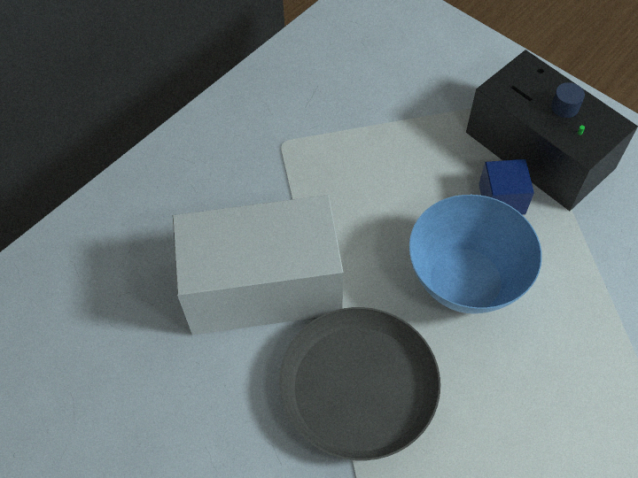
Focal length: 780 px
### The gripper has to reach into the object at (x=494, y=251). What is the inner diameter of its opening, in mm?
109 millimeters

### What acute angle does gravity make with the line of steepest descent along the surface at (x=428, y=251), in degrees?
27 degrees

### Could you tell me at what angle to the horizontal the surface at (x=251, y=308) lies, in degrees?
90 degrees

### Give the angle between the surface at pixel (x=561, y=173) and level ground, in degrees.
90 degrees

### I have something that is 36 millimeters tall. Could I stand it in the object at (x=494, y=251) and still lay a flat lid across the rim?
Yes

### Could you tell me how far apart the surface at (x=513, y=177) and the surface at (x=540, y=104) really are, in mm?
74 millimeters

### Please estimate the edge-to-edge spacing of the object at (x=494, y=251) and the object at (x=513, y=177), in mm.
20 millimeters

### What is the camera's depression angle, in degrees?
59 degrees

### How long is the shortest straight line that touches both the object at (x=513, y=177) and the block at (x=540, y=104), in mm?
9 millimeters

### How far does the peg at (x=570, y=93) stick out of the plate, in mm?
19 millimeters

